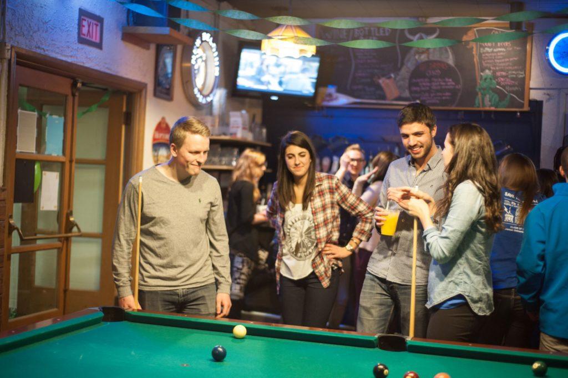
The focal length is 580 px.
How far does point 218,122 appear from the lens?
6.72 meters

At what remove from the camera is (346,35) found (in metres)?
7.30

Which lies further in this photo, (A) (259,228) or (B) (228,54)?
(B) (228,54)

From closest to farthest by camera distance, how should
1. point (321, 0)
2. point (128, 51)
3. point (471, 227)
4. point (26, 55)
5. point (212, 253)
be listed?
point (471, 227) < point (212, 253) < point (26, 55) < point (128, 51) < point (321, 0)

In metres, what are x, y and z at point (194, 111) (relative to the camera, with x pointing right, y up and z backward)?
(-1.01, 0.88, -6.56)

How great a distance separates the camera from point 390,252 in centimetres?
296

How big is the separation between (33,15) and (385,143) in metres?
4.69

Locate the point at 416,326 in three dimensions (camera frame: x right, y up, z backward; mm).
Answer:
(663, -688, -2879)

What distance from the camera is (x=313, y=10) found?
286 inches

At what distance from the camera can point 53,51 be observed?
13.5 feet

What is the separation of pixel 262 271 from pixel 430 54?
11.1 feet

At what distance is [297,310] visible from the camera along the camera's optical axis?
3.31m

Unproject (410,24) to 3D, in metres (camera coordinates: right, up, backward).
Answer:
(0.77, 1.01, -3.52)

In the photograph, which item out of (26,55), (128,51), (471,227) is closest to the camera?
(471,227)

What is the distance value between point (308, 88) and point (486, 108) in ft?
6.90

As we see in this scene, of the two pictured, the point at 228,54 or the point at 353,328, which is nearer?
the point at 353,328

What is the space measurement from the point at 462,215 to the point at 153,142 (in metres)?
3.80

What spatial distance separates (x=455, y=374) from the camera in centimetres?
194

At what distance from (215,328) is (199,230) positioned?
0.71 m

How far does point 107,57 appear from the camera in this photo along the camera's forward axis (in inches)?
188

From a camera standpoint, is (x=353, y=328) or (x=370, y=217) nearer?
(x=370, y=217)

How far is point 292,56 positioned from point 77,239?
9.01 feet

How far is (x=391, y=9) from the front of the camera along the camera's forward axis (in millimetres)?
7062
